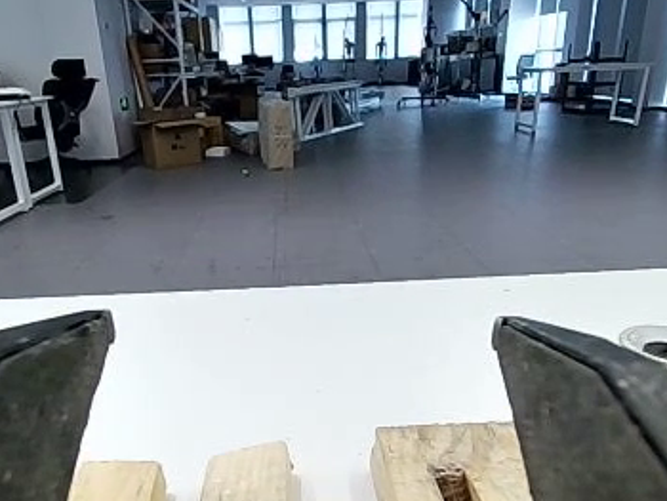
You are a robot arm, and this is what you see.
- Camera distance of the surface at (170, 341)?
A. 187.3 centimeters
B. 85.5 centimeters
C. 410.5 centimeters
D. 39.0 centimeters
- D
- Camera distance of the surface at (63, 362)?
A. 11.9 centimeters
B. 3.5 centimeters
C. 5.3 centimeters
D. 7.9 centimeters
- D
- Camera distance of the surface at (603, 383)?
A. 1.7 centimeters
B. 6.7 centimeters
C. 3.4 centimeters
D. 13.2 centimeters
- B
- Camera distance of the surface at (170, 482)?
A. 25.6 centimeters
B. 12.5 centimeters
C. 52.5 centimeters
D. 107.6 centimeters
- A
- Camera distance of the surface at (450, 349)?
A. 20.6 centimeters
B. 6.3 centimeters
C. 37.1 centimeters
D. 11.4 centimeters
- C
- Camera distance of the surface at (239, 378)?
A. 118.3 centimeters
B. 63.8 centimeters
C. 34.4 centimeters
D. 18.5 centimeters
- C
